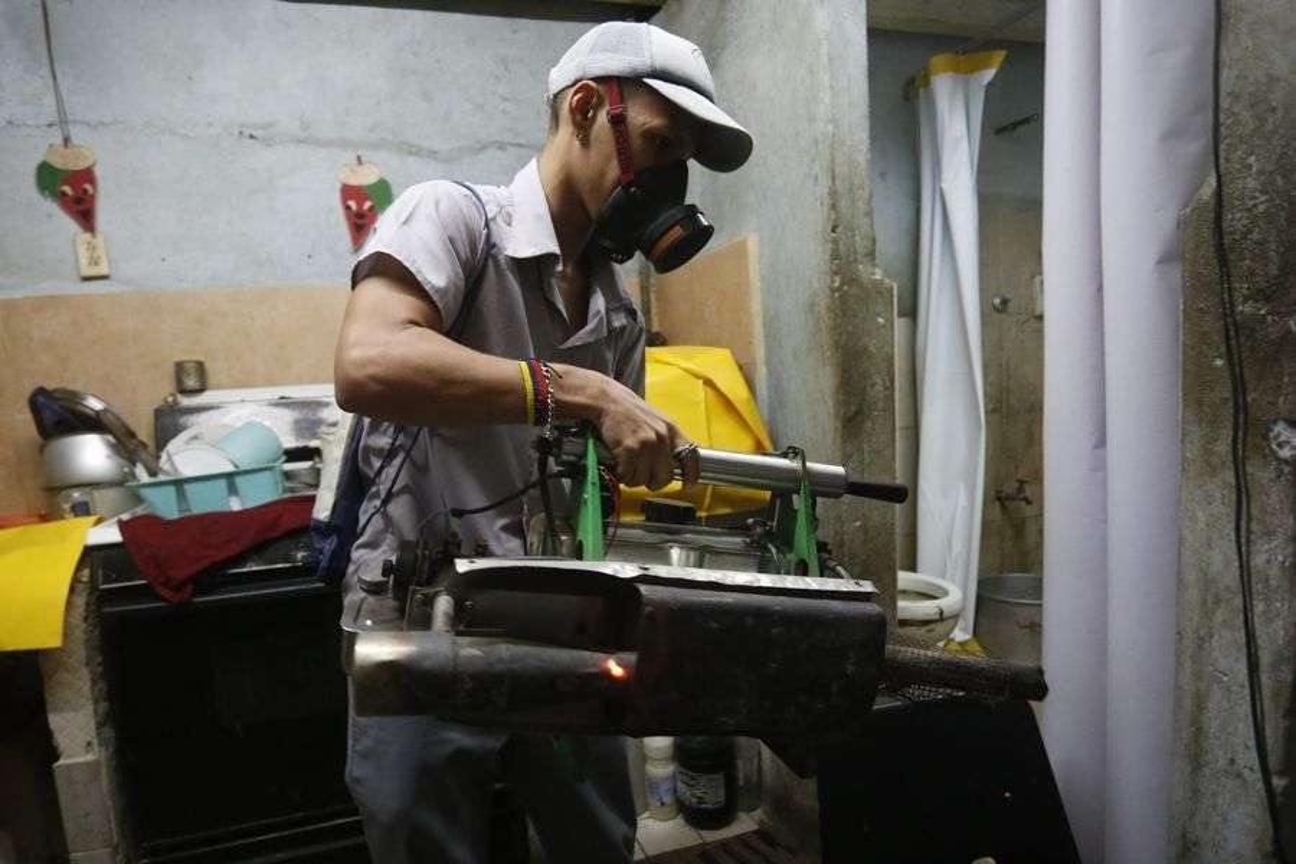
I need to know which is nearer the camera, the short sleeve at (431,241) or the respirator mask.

Looking at the short sleeve at (431,241) and the respirator mask, what sits nearer the lens is the short sleeve.

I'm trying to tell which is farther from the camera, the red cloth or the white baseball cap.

Of the red cloth and the white baseball cap, the one farther from the camera is the red cloth.

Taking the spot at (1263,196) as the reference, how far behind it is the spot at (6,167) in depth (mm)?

The additional distance from the camera to the spot at (6,167), beyond the spot at (1263,196), is 889 mm.

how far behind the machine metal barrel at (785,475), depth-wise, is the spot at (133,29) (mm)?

The extra depth of the spot at (133,29) over the machine metal barrel at (785,475) is 932 mm.

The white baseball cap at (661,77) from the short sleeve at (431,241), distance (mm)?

Straight-line distance, the white baseball cap at (661,77) to the short sleeve at (431,241): 343 mm.

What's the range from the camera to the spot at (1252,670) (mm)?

Looking through the camera, the spot at (1252,670) is about 931 mm away.

